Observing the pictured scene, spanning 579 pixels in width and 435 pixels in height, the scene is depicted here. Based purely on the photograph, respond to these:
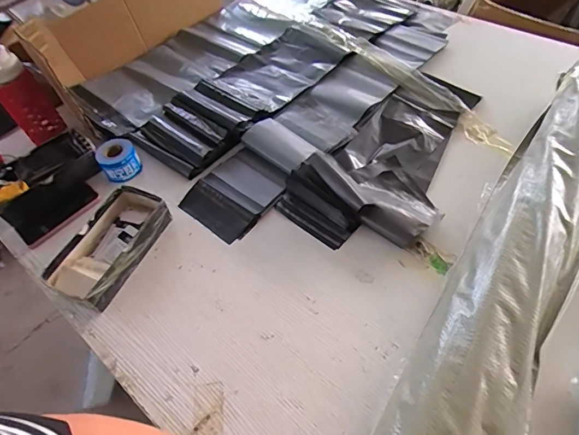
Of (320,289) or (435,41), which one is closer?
(320,289)

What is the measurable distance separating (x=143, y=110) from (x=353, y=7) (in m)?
0.67

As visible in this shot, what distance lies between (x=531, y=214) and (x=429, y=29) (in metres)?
0.71

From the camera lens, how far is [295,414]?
0.56 m

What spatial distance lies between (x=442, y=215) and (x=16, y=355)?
174.7 cm

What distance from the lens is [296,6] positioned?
1.23m

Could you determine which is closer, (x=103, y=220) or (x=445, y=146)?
(x=103, y=220)

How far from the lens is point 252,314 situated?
0.65m

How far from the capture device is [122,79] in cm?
105.0

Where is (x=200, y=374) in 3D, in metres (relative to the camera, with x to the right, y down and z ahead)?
(-0.134, 0.234, 0.605)

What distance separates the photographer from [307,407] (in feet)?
1.85

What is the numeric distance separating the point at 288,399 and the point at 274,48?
0.85 metres

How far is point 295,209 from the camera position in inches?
30.53

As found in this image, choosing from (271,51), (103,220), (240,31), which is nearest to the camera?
(103,220)

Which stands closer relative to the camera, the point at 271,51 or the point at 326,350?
the point at 326,350

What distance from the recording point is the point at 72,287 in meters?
0.70

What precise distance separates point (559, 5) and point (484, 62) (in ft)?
3.83

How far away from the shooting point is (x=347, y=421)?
54.7cm

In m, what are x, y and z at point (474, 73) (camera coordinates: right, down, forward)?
(0.434, -0.338, 0.949)

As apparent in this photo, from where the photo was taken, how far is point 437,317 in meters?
0.56

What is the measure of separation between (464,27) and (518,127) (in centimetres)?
40.7

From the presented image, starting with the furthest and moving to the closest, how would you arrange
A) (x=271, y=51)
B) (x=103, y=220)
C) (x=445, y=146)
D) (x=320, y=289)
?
(x=271, y=51) → (x=445, y=146) → (x=103, y=220) → (x=320, y=289)

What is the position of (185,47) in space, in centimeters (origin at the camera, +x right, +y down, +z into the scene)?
(-29.4, -48.0, 114.0)
